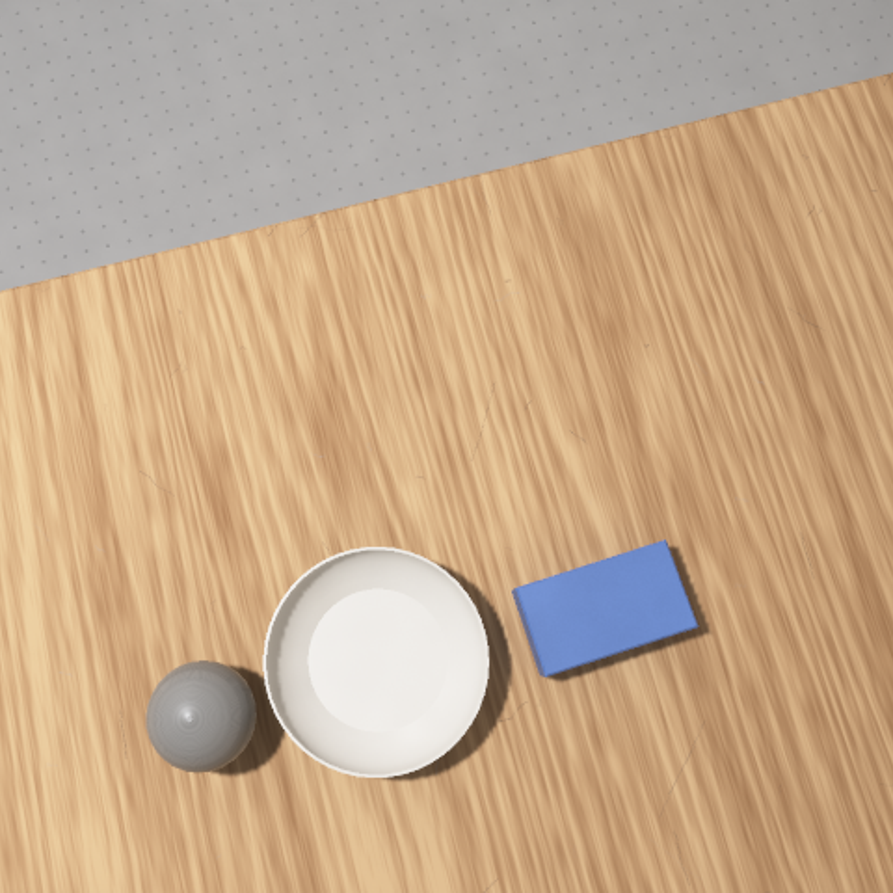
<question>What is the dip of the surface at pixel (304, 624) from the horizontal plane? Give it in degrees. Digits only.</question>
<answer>37</answer>
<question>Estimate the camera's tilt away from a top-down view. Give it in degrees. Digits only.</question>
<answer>12</answer>
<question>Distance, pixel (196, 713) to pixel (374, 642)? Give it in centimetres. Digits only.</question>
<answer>7.4</answer>
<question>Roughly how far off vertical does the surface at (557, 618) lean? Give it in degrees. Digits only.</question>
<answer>90</answer>
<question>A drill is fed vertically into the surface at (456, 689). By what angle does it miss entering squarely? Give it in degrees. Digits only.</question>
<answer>39</answer>
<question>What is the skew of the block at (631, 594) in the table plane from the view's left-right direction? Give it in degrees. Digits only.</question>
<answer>18</answer>
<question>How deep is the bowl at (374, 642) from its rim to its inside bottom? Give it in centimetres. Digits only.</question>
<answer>1.8</answer>
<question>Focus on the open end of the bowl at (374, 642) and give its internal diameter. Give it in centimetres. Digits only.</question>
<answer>8.1</answer>
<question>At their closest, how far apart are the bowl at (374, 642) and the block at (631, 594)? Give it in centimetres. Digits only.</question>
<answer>1.7</answer>
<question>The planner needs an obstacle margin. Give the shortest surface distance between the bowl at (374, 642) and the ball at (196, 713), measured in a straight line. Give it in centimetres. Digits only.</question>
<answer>0.6</answer>
